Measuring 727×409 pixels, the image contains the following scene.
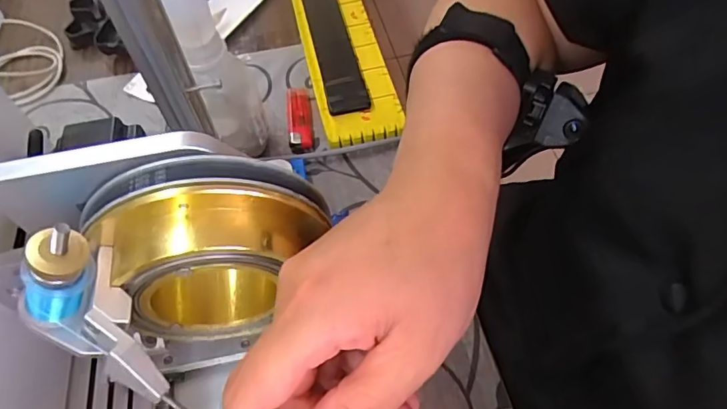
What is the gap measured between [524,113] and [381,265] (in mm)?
179

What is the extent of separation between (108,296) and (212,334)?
70mm

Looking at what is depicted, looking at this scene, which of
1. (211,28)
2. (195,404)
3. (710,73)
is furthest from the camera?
(211,28)

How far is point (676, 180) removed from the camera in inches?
8.57

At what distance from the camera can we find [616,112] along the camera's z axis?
0.802 ft

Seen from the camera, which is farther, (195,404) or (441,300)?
(195,404)

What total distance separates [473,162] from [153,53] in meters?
0.206

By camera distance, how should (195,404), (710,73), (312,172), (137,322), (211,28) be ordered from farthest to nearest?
(312,172)
(211,28)
(195,404)
(137,322)
(710,73)

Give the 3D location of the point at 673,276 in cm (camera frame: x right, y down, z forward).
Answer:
(13.2, 3.0, 21.1)

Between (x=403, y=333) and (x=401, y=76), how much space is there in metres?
1.305

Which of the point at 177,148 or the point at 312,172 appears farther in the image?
the point at 312,172

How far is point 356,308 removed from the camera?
0.177 meters

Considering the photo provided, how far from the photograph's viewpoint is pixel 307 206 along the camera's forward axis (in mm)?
233

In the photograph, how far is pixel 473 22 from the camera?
29.2 centimetres

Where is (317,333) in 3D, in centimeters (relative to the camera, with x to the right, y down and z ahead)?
(-1.6, 4.5, 17.5)

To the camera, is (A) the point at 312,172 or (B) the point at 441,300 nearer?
(B) the point at 441,300

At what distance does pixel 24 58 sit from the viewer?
1.882ft

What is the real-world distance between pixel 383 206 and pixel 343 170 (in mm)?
267

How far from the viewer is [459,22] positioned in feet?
0.960

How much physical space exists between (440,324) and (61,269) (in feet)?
0.487

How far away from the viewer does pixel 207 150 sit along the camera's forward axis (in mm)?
219

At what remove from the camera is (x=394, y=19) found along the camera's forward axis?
161.4 centimetres

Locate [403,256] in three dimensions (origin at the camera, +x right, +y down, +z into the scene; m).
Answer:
(0.015, 0.019, 0.185)
